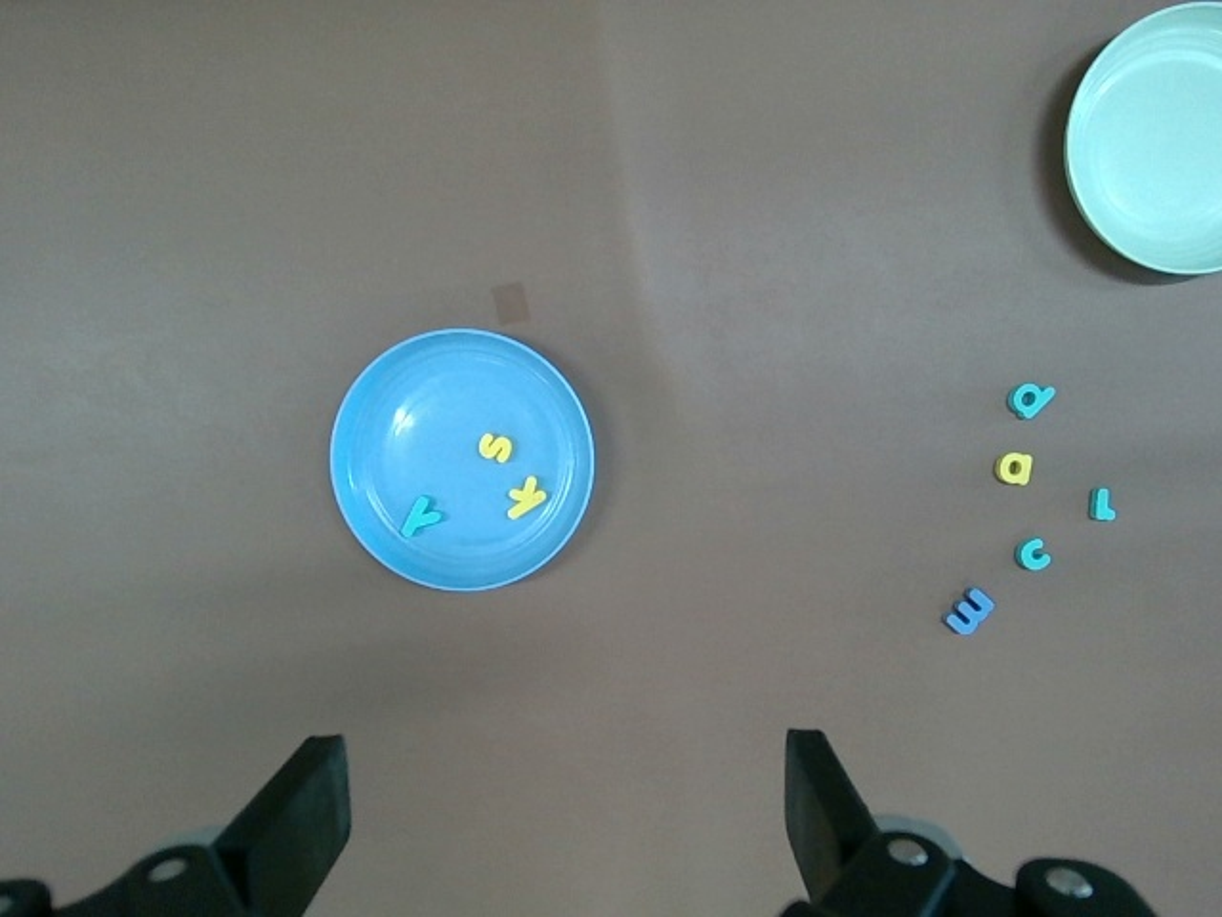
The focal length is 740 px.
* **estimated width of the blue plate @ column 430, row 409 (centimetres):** 19.6
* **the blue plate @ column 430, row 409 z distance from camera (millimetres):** 569
